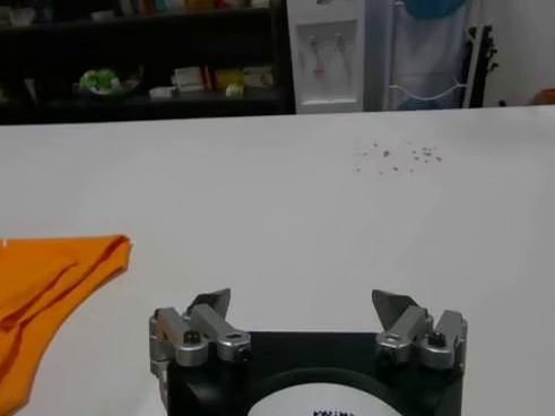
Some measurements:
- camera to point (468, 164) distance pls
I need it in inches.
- 18.6 inches
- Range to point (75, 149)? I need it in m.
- 0.664 metres
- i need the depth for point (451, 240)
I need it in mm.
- 366 millimetres
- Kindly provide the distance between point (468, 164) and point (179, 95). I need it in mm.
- 1675 millimetres
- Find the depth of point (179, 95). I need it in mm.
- 1889 millimetres
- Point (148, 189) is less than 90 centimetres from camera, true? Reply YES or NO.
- YES
